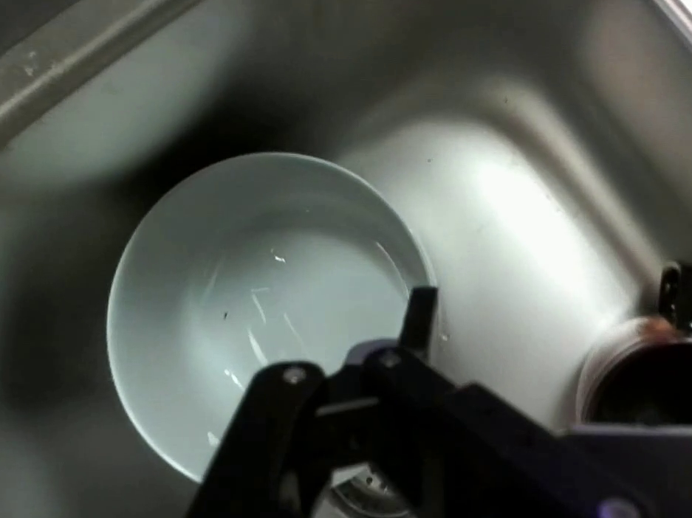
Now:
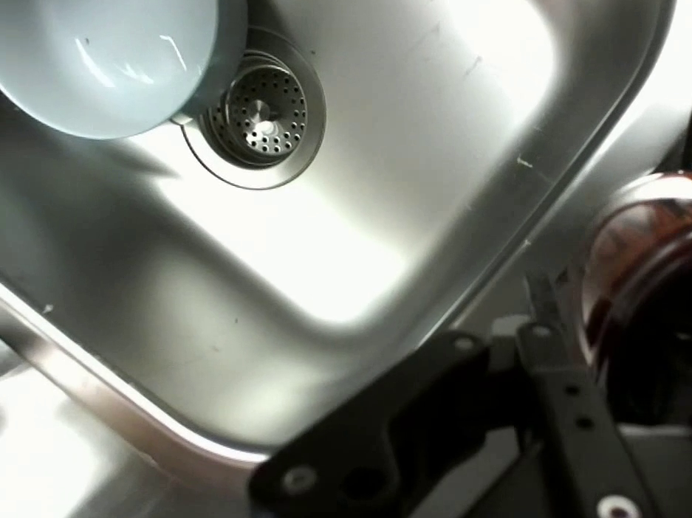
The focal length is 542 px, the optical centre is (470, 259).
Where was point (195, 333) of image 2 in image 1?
out of view
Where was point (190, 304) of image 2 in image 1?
out of view
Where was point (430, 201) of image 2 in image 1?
out of view
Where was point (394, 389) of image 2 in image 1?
on the gripper
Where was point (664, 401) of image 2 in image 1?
on the gripper
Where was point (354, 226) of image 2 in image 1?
out of view
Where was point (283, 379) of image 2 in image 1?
out of view
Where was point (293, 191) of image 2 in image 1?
out of view
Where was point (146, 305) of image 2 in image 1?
out of view
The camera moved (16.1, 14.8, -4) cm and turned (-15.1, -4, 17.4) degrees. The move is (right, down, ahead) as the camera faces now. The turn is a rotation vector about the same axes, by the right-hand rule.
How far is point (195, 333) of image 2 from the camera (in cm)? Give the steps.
Match in image 1: out of view, so can't triangulate
Depth by eye ≈ 36.0 cm
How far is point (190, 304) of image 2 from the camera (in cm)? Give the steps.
Match in image 1: out of view, so can't triangulate
Depth by eye ≈ 38.4 cm
